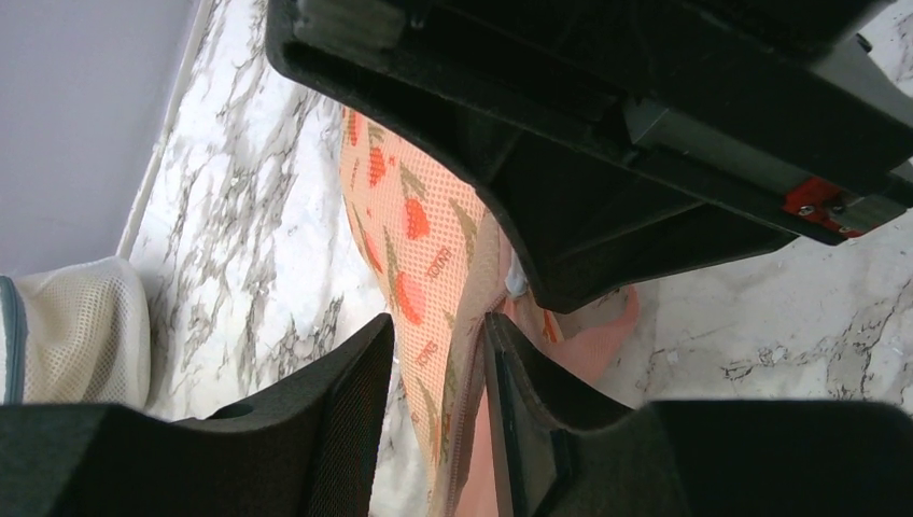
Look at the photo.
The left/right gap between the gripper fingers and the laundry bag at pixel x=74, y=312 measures 32 centimeters to the left.
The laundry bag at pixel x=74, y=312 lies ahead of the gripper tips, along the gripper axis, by 14 centimeters.
